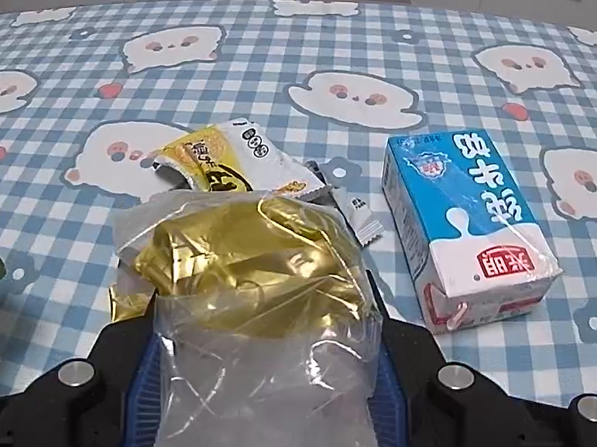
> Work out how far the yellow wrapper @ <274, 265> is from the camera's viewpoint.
0.094 meters
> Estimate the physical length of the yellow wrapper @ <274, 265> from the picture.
0.045 meters
